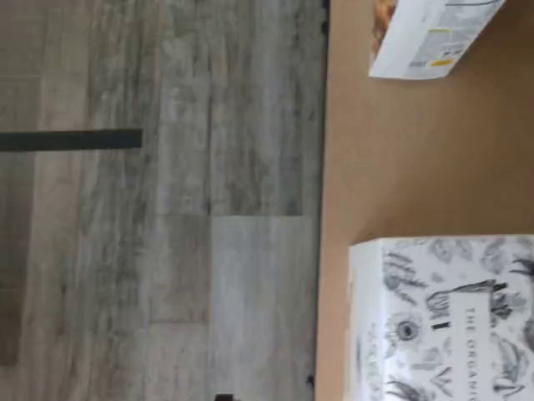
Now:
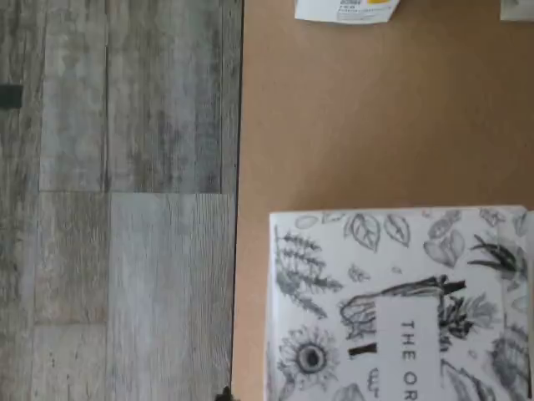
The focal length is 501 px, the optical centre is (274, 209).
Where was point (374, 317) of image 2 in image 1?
[448, 305]
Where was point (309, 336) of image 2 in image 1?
[405, 317]
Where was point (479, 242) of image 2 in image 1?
[516, 258]
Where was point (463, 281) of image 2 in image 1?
[506, 283]
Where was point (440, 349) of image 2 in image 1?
[491, 326]
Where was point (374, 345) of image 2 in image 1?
[448, 323]
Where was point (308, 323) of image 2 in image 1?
[404, 309]
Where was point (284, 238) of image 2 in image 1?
[388, 255]
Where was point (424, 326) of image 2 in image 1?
[480, 311]
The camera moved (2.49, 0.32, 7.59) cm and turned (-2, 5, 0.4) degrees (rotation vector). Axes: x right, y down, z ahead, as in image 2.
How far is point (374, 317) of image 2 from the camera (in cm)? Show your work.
Same point in image 1: (448, 305)
Lens distortion: small
Corrected for the turn = (448, 305) rotated by (2, -5, -0.4) degrees = (400, 284)
Parallax in y = 284 - 317 = -33 px
Pixels from centre = 284 - 209 = 75 px
Depth = (focal length * move down - pixels from centre * move ahead) / parallax = (501 * 0.32 - 75 * 7.59) / (-33) = (160.32 - 569.25) / (-33) = -408.93 / (-33) = 12.4 cm
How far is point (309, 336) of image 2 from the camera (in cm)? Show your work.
Same point in image 1: (405, 317)
Lens distortion: small
Corrected for the turn = (405, 317) rotated by (2, -5, -0.4) degrees = (359, 296)
Parallax in x = 359 - 309 = 50 px
Pixels from centre = 359 - 274 = 85 px
Depth = (focal length * move right - pixels from centre * move ahead) / parallax = (501 * 2.49 - 85 * 7.59) / 50 = (1247.49 - 645.15) / 50 = 602.34 / 50 = 12.0 cm
